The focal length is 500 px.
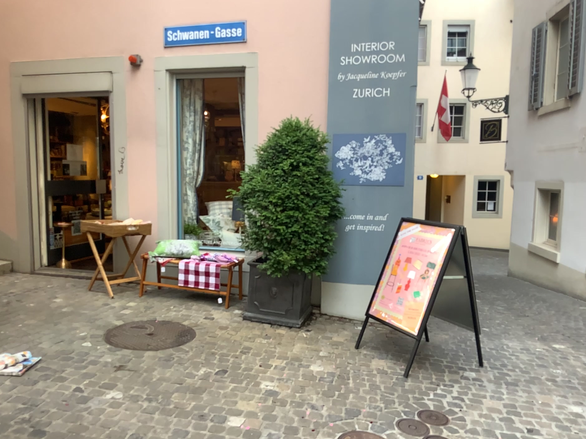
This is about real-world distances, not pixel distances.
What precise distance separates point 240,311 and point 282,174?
56.2 inches

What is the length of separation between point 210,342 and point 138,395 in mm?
1055

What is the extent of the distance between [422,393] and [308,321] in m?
1.59

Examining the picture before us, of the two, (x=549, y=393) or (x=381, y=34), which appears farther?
(x=381, y=34)

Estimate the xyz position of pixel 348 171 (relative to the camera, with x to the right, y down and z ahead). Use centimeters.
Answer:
(53, -46, 479)

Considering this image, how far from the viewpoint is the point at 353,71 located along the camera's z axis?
4.72 metres

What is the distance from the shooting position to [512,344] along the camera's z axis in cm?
444

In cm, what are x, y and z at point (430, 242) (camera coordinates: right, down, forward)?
(106, 17, 382)

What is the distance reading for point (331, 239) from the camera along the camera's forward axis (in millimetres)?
4299

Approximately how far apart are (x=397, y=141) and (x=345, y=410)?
8.60ft

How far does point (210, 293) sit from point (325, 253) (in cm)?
132

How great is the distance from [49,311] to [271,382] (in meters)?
2.37

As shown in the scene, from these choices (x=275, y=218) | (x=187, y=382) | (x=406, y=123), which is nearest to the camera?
(x=187, y=382)

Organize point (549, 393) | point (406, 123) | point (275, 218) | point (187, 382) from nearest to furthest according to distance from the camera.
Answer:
point (187, 382) < point (549, 393) < point (275, 218) < point (406, 123)

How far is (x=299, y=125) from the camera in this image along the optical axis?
4.29 metres

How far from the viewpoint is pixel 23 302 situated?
4.67 meters

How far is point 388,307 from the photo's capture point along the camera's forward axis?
12.5ft

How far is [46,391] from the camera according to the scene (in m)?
2.88

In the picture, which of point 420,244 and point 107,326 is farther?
point 107,326

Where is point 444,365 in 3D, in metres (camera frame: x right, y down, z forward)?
(1.15, 1.11, 3.76)

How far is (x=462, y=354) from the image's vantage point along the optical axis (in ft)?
13.3

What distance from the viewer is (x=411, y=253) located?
153 inches

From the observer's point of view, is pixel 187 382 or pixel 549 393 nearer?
pixel 187 382
